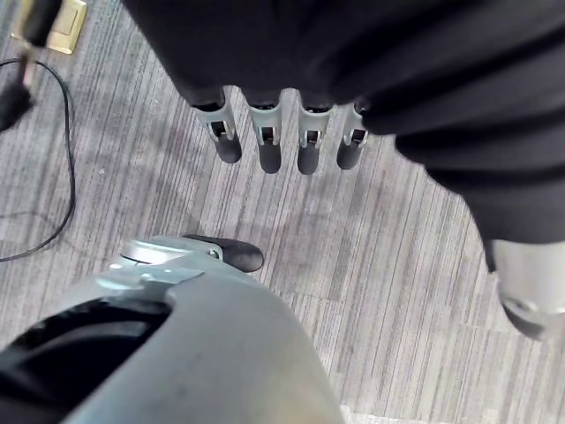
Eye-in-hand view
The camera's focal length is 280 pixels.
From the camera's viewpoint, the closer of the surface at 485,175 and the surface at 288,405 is the surface at 485,175.
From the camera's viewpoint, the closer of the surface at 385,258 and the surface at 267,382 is the surface at 267,382.
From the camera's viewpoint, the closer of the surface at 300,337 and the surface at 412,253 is the surface at 300,337.
